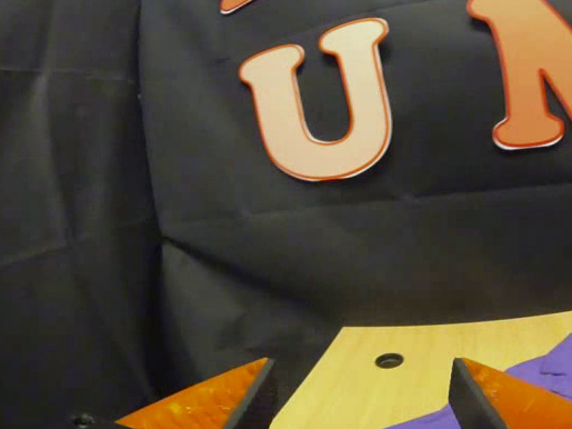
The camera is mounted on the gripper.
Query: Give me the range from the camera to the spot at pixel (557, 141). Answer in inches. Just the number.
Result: 18
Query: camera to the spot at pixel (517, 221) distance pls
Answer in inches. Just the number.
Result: 22
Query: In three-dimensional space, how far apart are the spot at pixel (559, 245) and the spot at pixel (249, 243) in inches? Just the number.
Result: 27
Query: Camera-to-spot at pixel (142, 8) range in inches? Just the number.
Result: 31
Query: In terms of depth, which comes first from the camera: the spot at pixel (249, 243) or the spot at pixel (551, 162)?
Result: spot at pixel (551, 162)
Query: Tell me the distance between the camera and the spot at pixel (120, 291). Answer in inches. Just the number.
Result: 30
